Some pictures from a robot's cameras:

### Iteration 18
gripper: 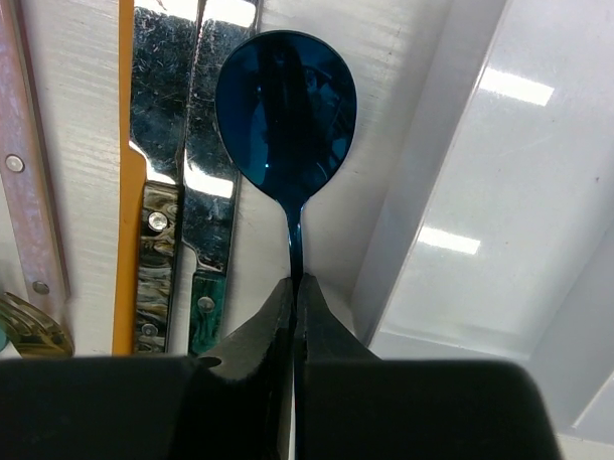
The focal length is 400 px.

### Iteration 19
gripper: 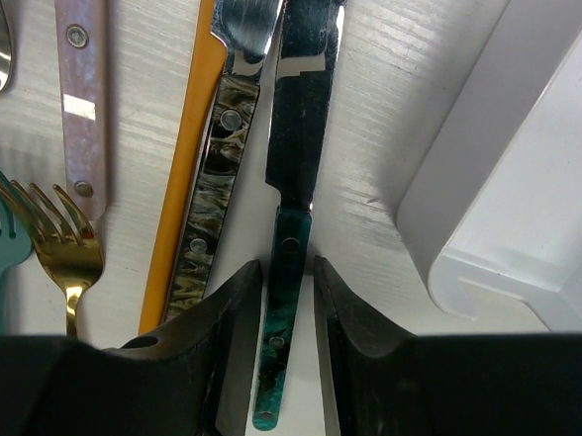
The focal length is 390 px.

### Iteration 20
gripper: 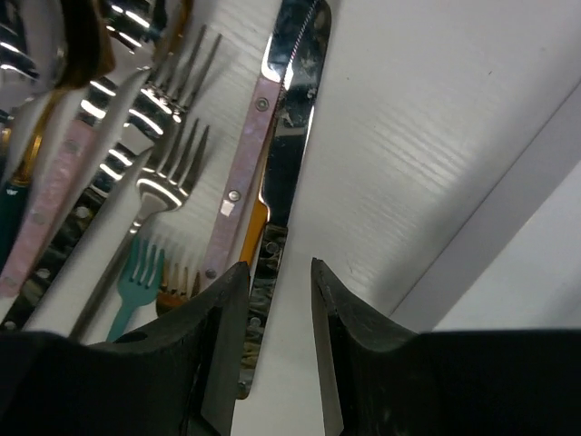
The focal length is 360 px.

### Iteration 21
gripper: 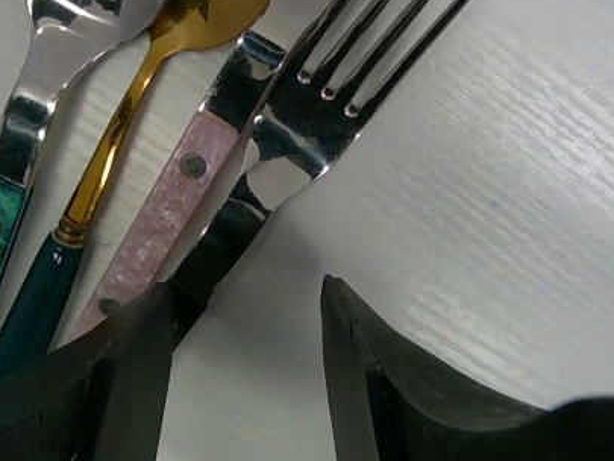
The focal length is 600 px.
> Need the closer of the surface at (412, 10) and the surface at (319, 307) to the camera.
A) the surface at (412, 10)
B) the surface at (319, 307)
A) the surface at (412, 10)
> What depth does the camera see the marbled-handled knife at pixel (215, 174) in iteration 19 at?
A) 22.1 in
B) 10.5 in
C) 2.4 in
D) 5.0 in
D) 5.0 in
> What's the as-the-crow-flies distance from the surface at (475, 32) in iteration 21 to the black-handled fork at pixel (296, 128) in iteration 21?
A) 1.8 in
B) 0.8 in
A) 1.8 in
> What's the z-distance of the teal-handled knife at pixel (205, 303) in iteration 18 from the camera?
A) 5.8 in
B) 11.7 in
A) 5.8 in
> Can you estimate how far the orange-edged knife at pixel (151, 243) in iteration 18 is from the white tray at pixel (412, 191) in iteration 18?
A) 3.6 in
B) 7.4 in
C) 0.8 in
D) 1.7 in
A) 3.6 in
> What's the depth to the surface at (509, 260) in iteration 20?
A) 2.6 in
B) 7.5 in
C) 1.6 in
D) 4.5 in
B) 7.5 in
